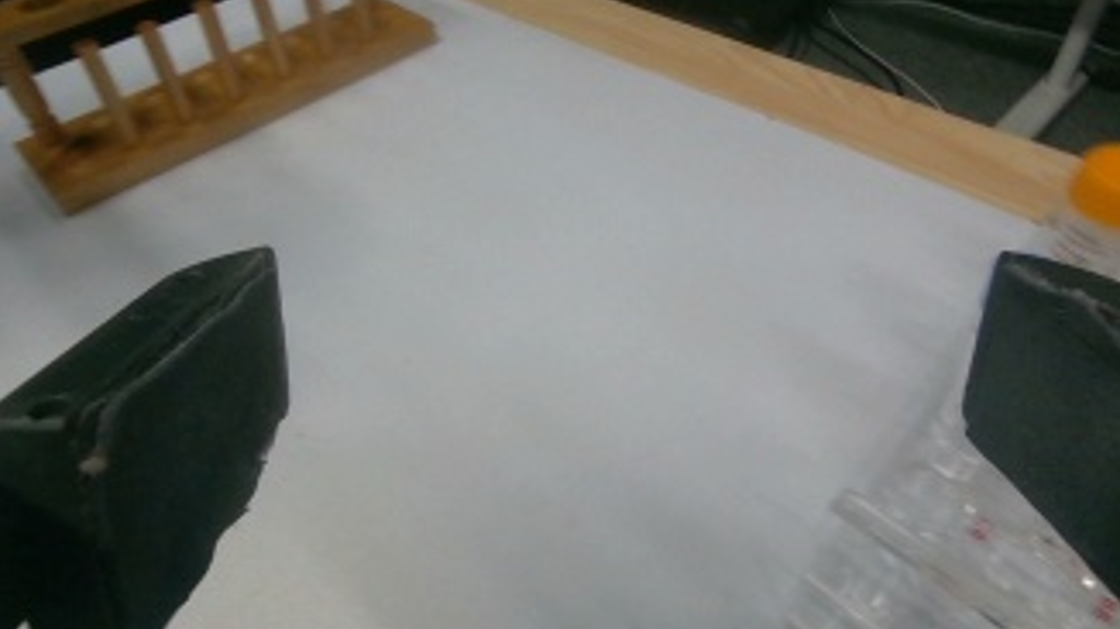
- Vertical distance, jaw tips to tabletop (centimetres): 14.9
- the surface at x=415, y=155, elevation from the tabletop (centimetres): 0.0
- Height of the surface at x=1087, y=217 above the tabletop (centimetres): 11.0
